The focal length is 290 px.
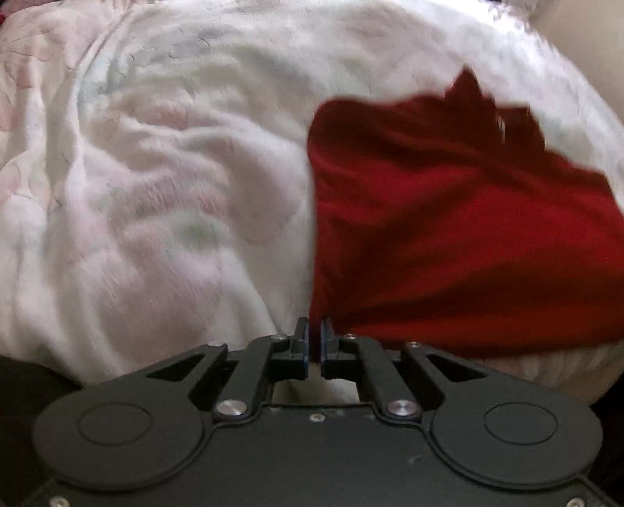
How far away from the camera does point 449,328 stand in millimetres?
159

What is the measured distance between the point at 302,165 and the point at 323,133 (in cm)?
4.0

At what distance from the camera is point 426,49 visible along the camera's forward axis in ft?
1.230

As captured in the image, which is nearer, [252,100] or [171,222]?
[171,222]

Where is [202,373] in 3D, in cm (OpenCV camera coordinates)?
(-3.1, 3.4, 7.4)

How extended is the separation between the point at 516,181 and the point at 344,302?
19.8cm

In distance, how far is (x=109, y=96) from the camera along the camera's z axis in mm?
294

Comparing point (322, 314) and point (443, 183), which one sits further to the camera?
point (443, 183)

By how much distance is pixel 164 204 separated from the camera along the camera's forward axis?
17.5 cm

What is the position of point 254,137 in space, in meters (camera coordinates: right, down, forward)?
(-0.049, -0.098, 0.229)

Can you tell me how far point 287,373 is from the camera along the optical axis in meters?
0.097

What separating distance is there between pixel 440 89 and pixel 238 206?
12.38 inches

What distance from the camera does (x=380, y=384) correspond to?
6.9 centimetres

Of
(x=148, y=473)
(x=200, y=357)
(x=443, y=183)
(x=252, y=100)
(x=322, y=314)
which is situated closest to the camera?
(x=148, y=473)

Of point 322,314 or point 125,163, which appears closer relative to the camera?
point 322,314

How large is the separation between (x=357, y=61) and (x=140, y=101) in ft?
0.981

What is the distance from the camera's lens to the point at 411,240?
0.595ft

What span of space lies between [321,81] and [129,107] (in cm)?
24.8

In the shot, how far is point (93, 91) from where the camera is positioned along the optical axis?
29.4 centimetres

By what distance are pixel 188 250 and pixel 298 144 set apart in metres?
0.132

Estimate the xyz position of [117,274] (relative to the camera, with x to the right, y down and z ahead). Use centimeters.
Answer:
(-11.8, 1.3, 14.7)

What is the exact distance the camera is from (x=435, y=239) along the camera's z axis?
0.595 ft

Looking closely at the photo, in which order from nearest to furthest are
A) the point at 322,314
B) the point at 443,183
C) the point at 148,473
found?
the point at 148,473 → the point at 322,314 → the point at 443,183
